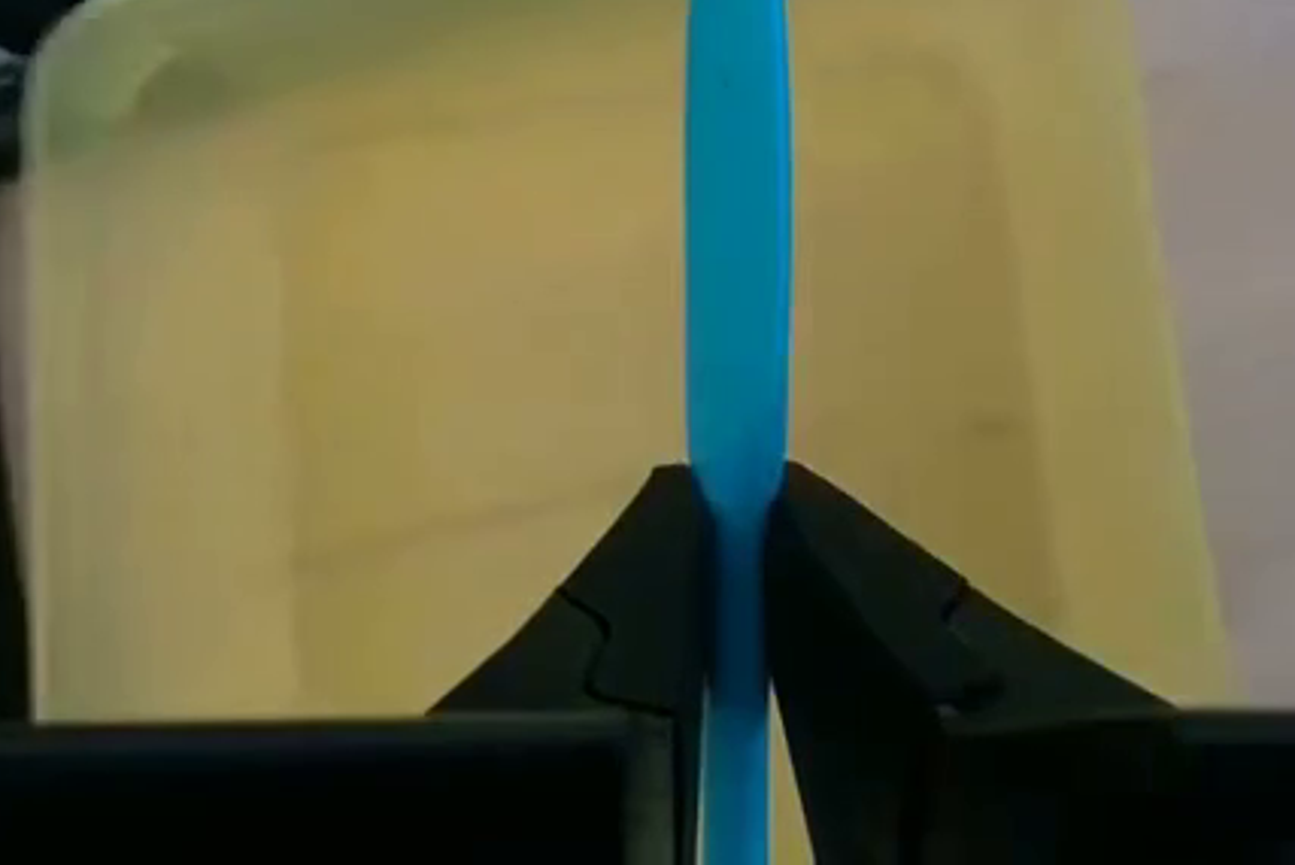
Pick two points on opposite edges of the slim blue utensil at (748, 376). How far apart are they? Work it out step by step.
Real size ≈ 1.1 cm
Opposite edges: (685, 376), (788, 376)
Size in pixels = 788 - 685 = 103 px
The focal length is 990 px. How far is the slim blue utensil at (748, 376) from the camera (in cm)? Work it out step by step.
Depth = focal length * real size / size in pixels = 990 * 1.1 / 103 = 10.6 cm
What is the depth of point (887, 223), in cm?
21.6
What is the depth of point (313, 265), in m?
0.241
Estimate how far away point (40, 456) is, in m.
0.214
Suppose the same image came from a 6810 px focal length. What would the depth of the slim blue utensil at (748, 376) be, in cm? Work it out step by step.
Depth = focal length * real size / size in pixels = 6810 * 1.1 / 103 = 72.7 cm
